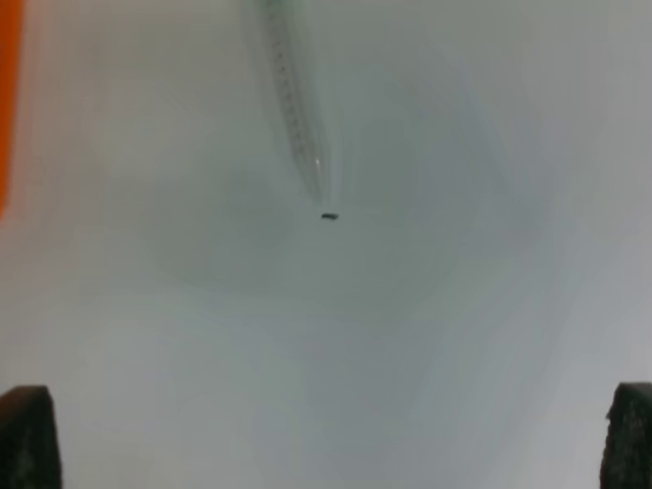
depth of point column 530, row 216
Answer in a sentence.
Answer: From the lens, point column 530, row 216 is about 0.344 m away.
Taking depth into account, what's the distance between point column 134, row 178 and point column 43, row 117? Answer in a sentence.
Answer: From point column 134, row 178 to point column 43, row 117 it is 0.057 m.
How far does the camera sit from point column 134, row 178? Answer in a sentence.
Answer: The z-distance from the camera to point column 134, row 178 is 0.356 m.
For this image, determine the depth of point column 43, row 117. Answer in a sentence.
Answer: Along the camera's viewing axis, point column 43, row 117 is 0.361 m out.
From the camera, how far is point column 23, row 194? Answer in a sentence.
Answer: Point column 23, row 194 has a depth from the camera of 0.358 m.
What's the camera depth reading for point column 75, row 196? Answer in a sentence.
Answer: The distance between the camera and point column 75, row 196 comes out to 0.357 m.
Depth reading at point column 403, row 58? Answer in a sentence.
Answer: By my estimate, point column 403, row 58 is 0.354 m from the camera.
